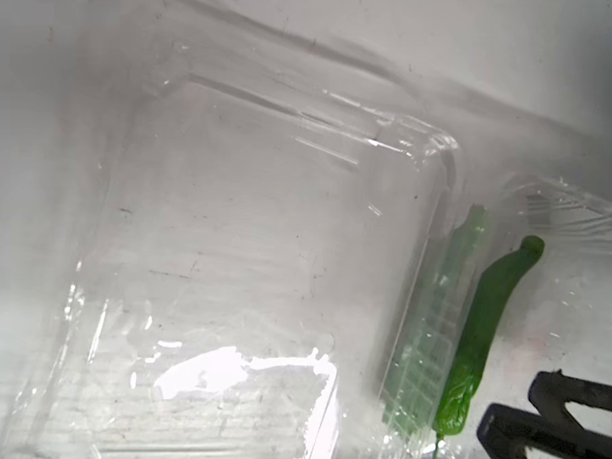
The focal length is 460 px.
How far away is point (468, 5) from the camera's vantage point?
0.721 ft

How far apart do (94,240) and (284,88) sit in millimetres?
90

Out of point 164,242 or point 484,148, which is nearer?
point 164,242

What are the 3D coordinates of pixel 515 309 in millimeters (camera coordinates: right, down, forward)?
(116, 42, 267)

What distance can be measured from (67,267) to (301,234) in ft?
0.300

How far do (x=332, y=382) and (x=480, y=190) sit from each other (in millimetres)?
116

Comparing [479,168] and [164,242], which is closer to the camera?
[164,242]

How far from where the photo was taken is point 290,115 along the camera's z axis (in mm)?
186

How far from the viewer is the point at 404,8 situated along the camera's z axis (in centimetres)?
20.4

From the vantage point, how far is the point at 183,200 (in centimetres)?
17.0

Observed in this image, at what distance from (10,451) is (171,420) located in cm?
5.6

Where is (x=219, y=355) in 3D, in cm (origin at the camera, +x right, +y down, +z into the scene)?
(-3.6, 4.8, 18.6)

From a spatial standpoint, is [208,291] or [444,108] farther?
[444,108]

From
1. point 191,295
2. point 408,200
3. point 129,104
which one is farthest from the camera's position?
point 408,200

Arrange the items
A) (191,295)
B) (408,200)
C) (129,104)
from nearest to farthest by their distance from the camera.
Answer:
(129,104), (191,295), (408,200)

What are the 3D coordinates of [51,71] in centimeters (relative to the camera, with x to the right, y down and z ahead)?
(-8.3, -4.8, 14.4)

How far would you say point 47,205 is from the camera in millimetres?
149

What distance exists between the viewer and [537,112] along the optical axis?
252 mm

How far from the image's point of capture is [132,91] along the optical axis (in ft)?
0.514

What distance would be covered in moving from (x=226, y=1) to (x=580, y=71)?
201 millimetres

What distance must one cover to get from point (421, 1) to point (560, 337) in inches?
7.94

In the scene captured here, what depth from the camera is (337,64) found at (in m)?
0.193

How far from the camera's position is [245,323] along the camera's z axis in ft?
0.622
